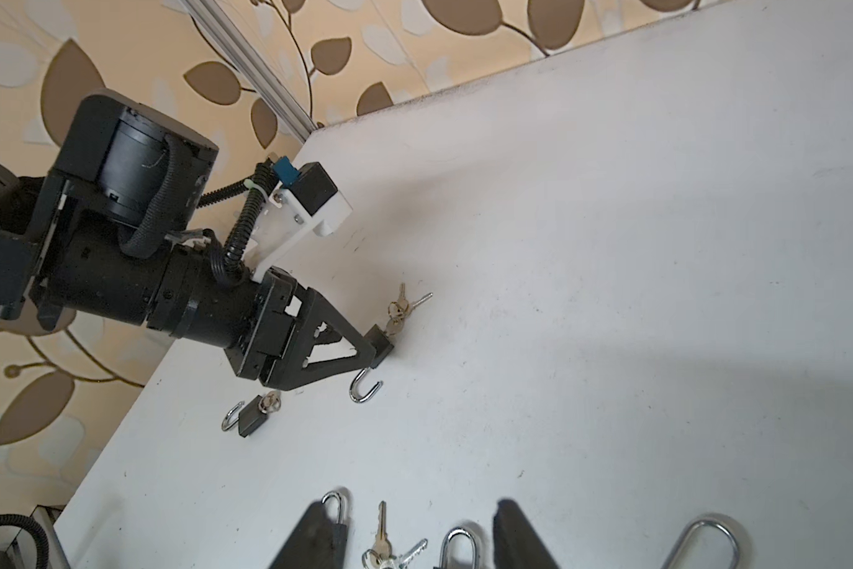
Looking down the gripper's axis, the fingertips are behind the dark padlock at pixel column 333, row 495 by 17 cm.
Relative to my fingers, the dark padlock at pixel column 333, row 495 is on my left.
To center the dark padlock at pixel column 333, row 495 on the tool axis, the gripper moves 6 cm left and 20 cm down.
